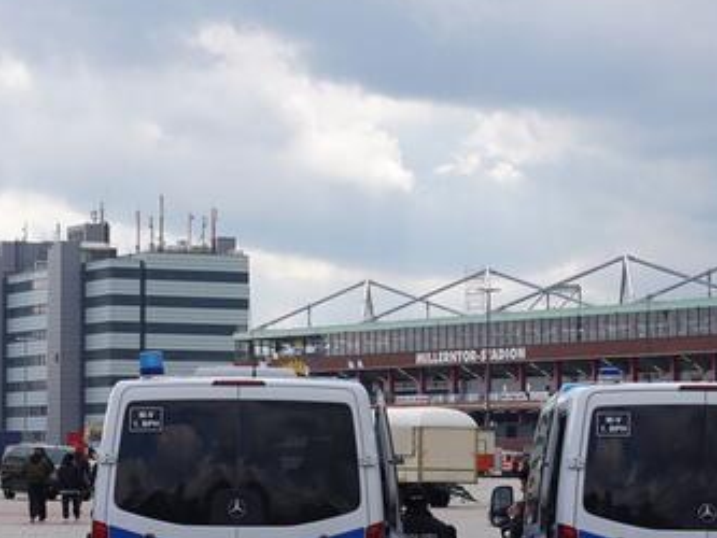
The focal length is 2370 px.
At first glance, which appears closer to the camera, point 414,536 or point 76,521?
point 414,536

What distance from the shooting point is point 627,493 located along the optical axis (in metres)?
15.7

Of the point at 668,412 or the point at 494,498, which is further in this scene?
the point at 494,498

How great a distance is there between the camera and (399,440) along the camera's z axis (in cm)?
7834

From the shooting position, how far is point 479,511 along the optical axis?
7082cm

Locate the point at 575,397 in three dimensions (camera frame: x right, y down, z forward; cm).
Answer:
(148, 87, 1610)

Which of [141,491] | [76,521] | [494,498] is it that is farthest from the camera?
[76,521]

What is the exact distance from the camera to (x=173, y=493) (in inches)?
612

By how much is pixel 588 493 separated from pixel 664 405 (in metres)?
0.79

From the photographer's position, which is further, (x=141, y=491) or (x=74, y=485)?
(x=74, y=485)

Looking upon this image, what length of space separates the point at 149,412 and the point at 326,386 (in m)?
1.18

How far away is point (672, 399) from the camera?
52.1 feet

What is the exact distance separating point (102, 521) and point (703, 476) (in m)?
3.97

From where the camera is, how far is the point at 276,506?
15.5 meters

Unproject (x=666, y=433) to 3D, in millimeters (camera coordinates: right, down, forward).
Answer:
(2053, 1098, 15774)

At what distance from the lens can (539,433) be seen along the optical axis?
18.0 meters

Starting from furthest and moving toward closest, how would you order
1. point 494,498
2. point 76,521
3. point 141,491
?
point 76,521 → point 494,498 → point 141,491

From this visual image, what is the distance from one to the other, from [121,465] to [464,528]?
41.0 meters

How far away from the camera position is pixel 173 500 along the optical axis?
51.0ft

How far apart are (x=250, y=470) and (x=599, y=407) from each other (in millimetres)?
2358

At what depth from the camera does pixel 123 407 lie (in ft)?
51.3

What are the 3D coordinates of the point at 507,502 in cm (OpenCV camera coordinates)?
(112, 177, 1795)

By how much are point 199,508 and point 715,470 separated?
3.43m
